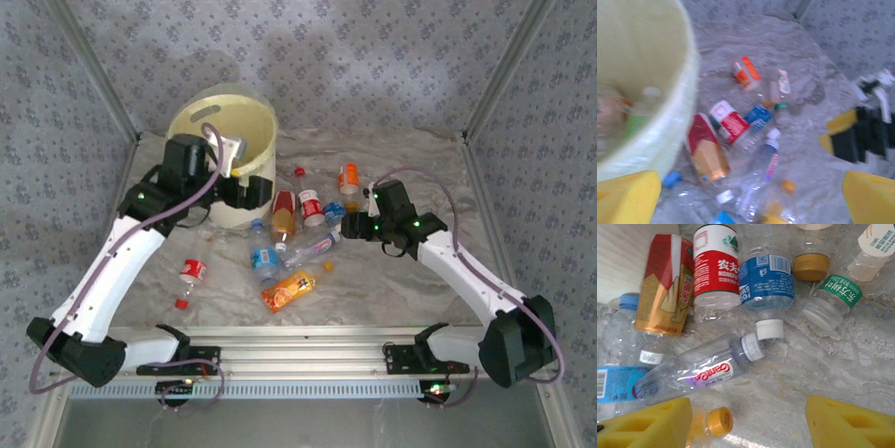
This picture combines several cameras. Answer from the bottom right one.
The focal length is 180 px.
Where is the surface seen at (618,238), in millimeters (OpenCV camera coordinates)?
(-162, -124, 228)

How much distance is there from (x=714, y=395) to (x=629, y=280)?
0.21 metres

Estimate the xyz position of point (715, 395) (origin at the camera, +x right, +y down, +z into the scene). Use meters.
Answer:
(-0.044, 0.085, 0.258)

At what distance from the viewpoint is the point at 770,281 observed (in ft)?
0.61

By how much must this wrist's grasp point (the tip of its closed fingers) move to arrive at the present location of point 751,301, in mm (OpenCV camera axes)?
(5, -73, 103)

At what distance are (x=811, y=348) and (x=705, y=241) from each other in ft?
0.60

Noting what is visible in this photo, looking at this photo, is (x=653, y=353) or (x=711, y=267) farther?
(x=653, y=353)

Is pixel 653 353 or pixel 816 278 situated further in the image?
pixel 653 353

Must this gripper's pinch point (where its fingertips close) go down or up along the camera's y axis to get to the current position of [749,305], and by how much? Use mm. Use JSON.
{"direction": "up", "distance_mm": 70}

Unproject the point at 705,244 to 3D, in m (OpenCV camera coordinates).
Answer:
(-0.050, -0.112, 0.222)

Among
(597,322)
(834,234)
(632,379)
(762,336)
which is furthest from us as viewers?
(597,322)

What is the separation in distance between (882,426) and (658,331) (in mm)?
248

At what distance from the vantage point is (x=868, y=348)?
0.20 metres

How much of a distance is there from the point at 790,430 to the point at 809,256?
203 mm

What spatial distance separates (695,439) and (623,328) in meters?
0.20

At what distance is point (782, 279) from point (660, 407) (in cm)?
16.3

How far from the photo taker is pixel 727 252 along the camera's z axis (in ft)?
0.73

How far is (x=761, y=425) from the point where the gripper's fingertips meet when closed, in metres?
0.16

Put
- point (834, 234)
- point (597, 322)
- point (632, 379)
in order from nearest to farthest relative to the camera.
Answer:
point (834, 234), point (632, 379), point (597, 322)

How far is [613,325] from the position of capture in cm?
28.3

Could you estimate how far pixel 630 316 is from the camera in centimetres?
28.9

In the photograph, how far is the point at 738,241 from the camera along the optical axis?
24.2 cm

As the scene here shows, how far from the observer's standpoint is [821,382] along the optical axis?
0.21 meters

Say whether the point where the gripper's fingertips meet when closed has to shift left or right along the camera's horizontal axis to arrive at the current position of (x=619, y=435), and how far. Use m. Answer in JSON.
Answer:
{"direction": "left", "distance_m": 0.042}

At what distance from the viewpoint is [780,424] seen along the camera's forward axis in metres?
0.22

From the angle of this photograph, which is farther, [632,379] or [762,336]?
[632,379]

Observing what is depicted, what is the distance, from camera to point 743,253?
212mm
